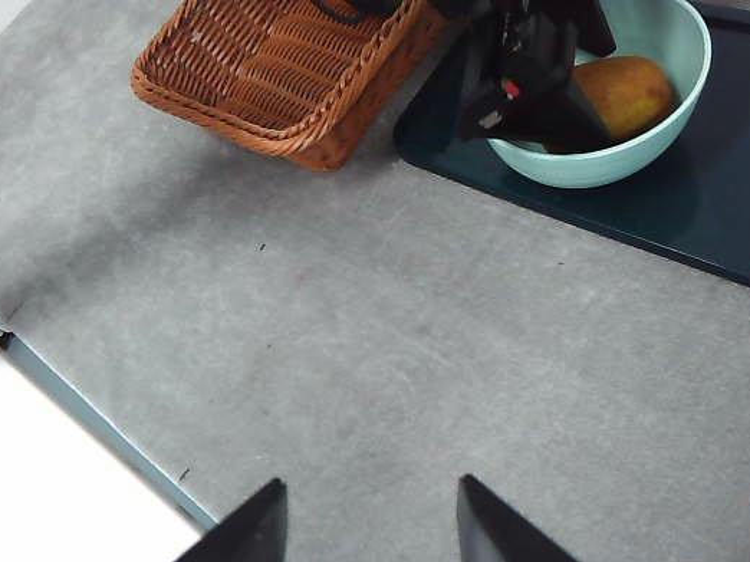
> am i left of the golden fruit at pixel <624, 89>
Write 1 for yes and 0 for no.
1
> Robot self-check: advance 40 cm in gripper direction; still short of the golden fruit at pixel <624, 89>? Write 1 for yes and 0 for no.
0
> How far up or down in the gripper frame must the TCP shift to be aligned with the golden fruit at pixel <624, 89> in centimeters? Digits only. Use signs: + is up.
7.2
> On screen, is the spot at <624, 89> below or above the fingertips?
above
